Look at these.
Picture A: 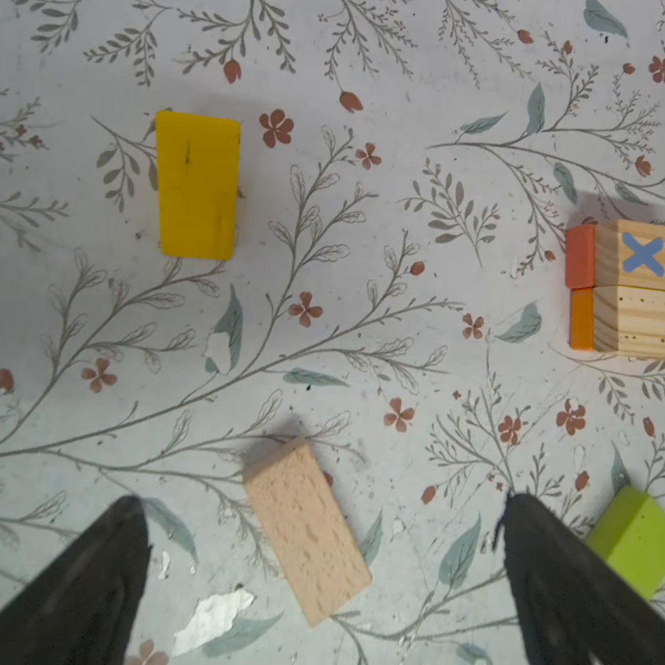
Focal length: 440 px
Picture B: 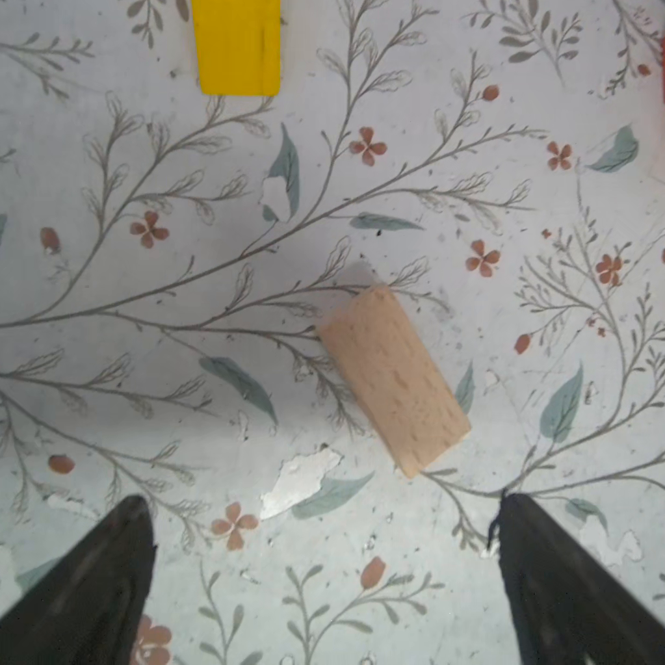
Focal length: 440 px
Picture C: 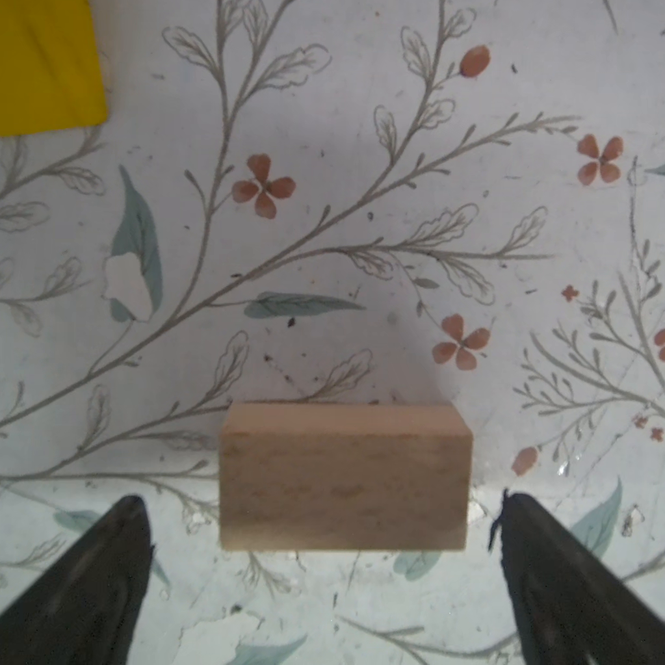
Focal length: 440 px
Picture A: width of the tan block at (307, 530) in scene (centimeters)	3.1
